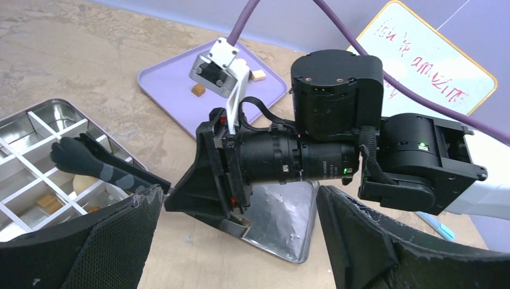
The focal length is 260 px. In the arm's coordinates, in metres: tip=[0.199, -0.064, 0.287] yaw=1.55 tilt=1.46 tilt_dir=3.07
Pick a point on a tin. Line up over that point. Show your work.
Tin: at (29, 129)
Where the gripper would land: (175, 272)
Error right in the picture ≈ -0.230 m
Error up in the picture ≈ 0.157 m
Picture right, in the arm's axes = (cos(yaw), sin(yaw)) = (cos(1.55), sin(1.55)) = (0.021, 1.000)
Picture up, in the arm's axes = (-sin(yaw), cos(yaw)) = (-1.000, 0.021)
Move = error right × picture right + error up × picture up = -0.230 × (0.021, 1.000) + 0.157 × (-1.000, 0.021) = (-0.162, -0.227) m
Goal = tip + move = (0.199, -0.064) + (-0.162, -0.227) = (0.037, -0.291) m
Length of the move = √((-0.162)² + (-0.227)²) = 0.279 m
Lined up before the move (within 0.02 m)? 0.279 ≥ 0.02, so no
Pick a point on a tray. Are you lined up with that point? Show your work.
Tray: at (174, 99)
Where the gripper would land: (175, 272)
Error right in the picture ≈ -0.059 m
Error up in the picture ≈ 0.305 m
Picture right, in the arm's axes = (cos(yaw), sin(yaw)) = (cos(1.55), sin(1.55)) = (0.021, 1.000)
Picture up, in the arm's axes = (-sin(yaw), cos(yaw)) = (-1.000, 0.021)
Move = error right × picture right + error up × picture up = -0.059 × (0.021, 1.000) + 0.305 × (-1.000, 0.021) = (-0.306, -0.053) m
Goal = tip + move = (0.199, -0.064) + (-0.306, -0.053) = (-0.107, -0.117) m
Length of the move = √((-0.306)² + (-0.053)²) = 0.311 m
Lined up (within 0.02 m)? 0.311 ≥ 0.02, so no
